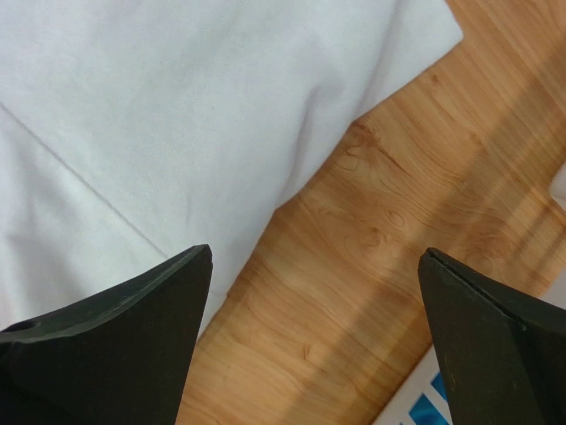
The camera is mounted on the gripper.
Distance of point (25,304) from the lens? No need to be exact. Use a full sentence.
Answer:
Seen from the camera, point (25,304) lies at a depth of 18 centimeters.
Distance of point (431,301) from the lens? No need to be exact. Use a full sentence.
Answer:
Seen from the camera, point (431,301) lies at a depth of 13 centimeters.
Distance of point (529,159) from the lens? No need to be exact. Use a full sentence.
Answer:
Seen from the camera, point (529,159) lies at a depth of 22 centimeters.
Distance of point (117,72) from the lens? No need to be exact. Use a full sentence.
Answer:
Seen from the camera, point (117,72) lies at a depth of 17 centimeters.
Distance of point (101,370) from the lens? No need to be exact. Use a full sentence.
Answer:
Seen from the camera, point (101,370) lies at a depth of 8 centimeters.
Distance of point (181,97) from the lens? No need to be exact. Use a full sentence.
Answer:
Seen from the camera, point (181,97) lies at a depth of 18 centimeters.
